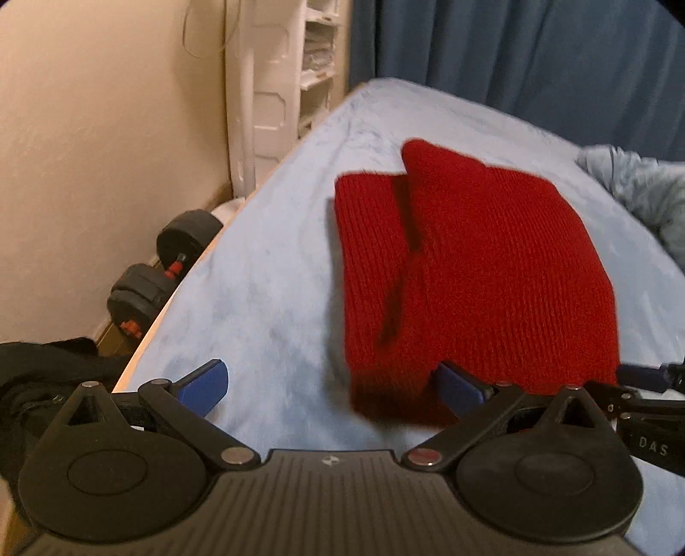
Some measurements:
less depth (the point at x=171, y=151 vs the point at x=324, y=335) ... The point at x=324, y=335.
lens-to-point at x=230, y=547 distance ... 3.4 cm.
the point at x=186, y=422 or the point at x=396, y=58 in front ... The point at x=186, y=422.
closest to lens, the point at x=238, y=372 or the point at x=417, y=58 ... The point at x=238, y=372.
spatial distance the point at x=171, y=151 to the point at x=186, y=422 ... 85.7 cm.
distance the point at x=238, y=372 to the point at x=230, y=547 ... 17.3 cm.
